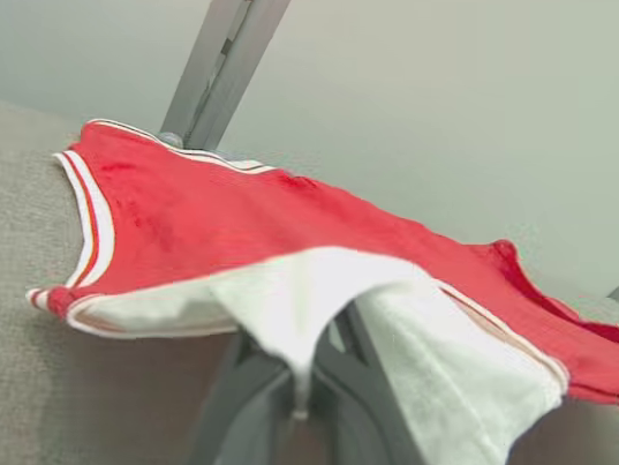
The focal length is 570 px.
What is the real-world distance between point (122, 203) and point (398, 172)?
57.8 centimetres

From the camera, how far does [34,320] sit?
0.23m

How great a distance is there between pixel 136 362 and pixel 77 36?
1.583 feet

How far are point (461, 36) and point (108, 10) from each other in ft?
1.41

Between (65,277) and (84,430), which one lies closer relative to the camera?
(84,430)

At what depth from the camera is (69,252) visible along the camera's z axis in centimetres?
26.7

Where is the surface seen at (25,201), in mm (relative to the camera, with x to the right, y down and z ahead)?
(-145, -16, 280)

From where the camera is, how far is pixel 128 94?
2.141 ft

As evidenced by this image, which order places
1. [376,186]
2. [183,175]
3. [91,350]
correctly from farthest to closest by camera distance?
1. [376,186]
2. [183,175]
3. [91,350]

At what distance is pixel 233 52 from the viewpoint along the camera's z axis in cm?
66.1

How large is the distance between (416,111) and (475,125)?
0.336ft

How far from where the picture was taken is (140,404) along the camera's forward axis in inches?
8.67

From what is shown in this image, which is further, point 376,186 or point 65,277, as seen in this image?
point 376,186

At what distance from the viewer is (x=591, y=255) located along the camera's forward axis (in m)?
1.10

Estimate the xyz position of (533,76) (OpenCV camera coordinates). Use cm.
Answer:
(31.0, -21.6, 79.5)

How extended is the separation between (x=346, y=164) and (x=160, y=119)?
0.27 metres

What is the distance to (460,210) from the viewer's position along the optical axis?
92.4cm

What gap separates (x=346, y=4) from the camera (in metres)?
0.66

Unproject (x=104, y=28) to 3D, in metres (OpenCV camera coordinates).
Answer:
(-0.222, -0.221, 0.599)

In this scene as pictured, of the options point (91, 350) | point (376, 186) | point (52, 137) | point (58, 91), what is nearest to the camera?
point (91, 350)

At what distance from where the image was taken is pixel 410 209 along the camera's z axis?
886 millimetres

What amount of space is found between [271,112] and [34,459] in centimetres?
58.9

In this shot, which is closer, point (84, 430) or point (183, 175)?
point (84, 430)
